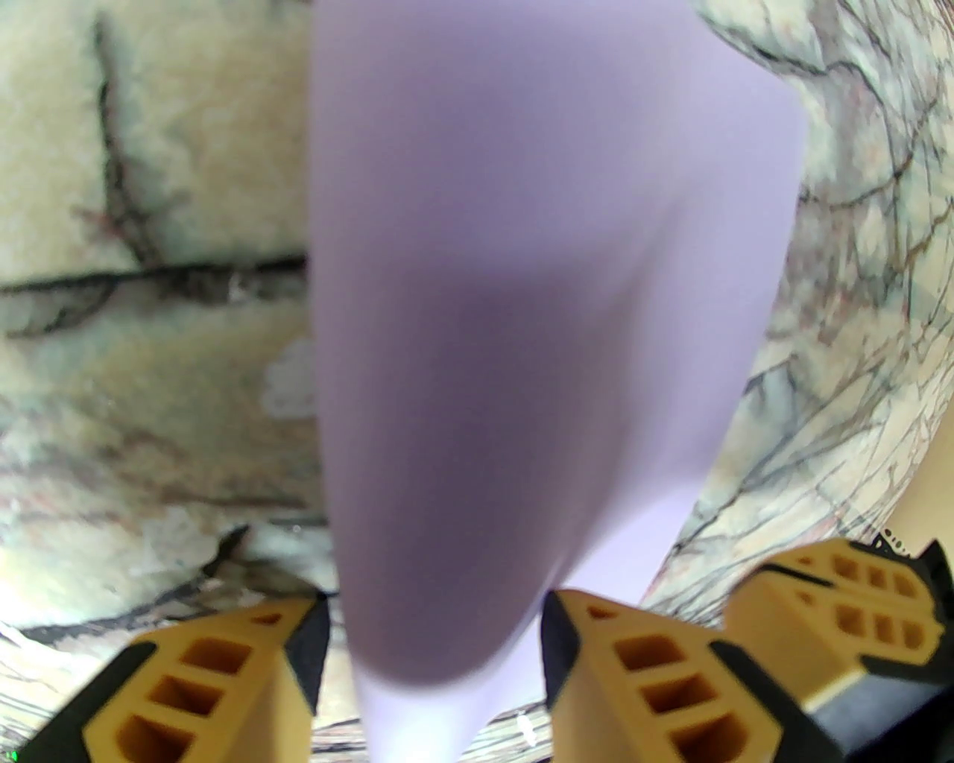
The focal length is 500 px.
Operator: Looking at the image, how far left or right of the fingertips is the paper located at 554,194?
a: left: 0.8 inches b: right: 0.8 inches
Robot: b
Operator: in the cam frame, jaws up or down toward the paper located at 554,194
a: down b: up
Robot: b
